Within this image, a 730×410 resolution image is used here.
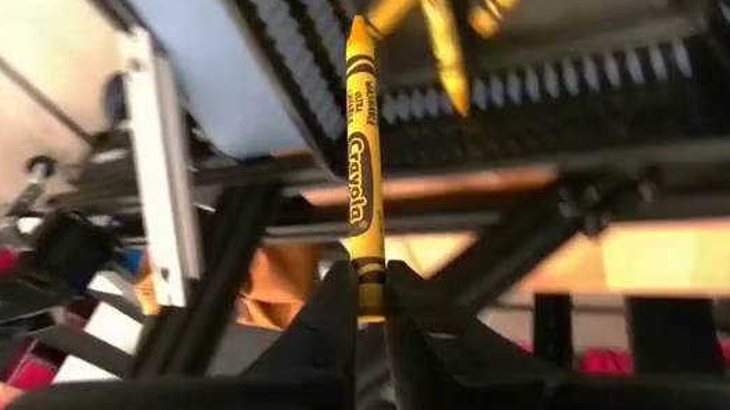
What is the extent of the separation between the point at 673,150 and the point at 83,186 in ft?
1.446

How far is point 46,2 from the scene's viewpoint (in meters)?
1.013

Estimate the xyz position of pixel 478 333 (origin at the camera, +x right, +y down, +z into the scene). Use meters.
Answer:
(0.017, 0.019, 0.069)

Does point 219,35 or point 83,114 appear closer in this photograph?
point 219,35

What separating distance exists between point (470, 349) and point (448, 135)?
0.485 feet

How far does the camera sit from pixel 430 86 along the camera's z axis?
0.214m

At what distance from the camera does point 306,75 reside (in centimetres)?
18.2

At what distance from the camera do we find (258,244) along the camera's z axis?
0.268 m

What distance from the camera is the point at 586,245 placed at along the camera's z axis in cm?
29.2

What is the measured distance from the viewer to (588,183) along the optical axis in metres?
0.185

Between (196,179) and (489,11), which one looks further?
(196,179)

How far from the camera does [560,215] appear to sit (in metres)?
0.189

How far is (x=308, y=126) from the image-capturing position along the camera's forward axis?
186mm

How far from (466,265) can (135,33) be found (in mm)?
209

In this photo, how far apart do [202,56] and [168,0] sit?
0.106 feet

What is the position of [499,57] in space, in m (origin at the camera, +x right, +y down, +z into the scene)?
(0.056, -0.062, 0.194)

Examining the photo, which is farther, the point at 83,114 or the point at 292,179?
the point at 83,114

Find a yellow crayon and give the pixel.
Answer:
(363, 180)
